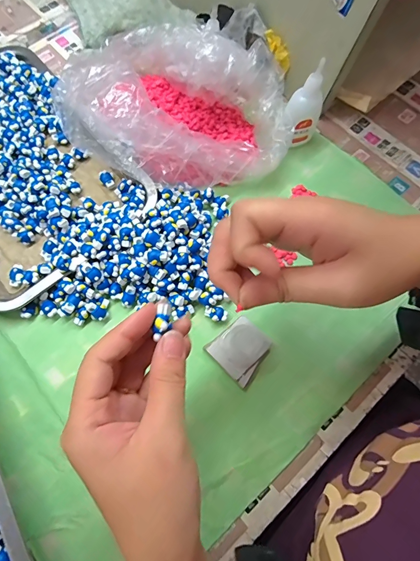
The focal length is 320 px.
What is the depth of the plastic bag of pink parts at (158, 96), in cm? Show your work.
Edge pixels: (63, 130), (282, 86)
Physical span ≈ 24.2 cm
Apparent span = √((282 - 63)² + (130 - 86)²) = 223 px
Depth = focal length · physical span / apparent span = 320 · 24.2 / 223 = 34.7 cm
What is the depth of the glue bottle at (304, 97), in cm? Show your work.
Edge pixels: (321, 58), (307, 142)
Physical span ≈ 9.1 cm
Apparent span = √((321 - 307)² + (142 - 58)²) = 85 px
Depth = focal length · physical span / apparent span = 320 · 9.1 / 85 = 34.3 cm
